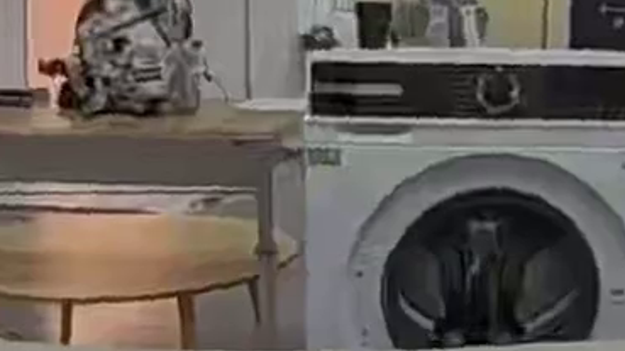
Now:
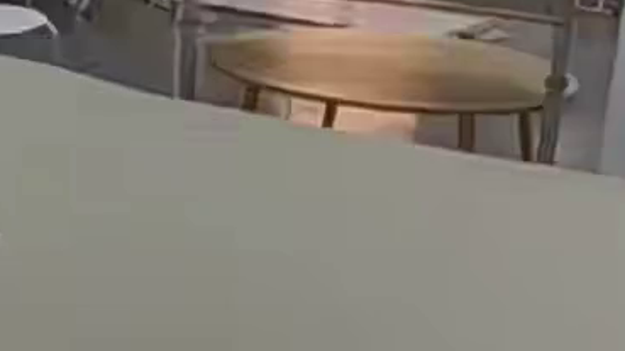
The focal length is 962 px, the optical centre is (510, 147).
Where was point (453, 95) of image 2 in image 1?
[177, 276]
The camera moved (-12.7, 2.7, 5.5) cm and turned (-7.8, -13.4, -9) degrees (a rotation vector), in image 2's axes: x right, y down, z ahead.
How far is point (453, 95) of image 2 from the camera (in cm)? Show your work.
In image 1: (177, 276)
Lens distortion: too large to triangulate
Estimated depth ≈ 172.1 cm
